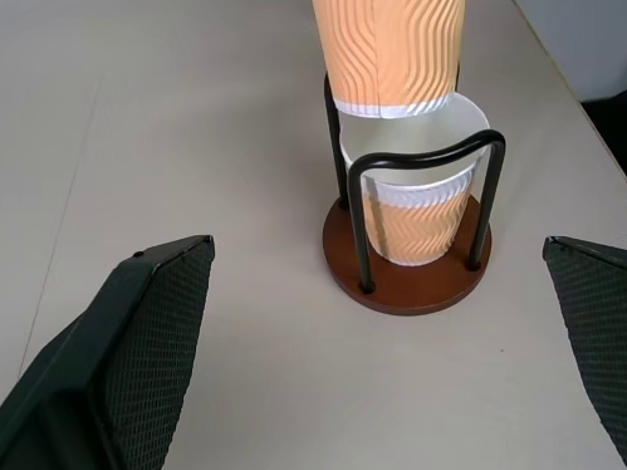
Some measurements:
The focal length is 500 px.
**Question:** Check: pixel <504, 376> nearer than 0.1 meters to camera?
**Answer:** No

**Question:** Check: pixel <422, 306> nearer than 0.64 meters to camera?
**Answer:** Yes

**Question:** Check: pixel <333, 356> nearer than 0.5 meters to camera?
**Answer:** Yes

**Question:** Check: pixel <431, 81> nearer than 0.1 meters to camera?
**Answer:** No

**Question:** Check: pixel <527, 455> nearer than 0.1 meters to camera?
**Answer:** No

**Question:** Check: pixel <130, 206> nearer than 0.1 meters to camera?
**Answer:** No

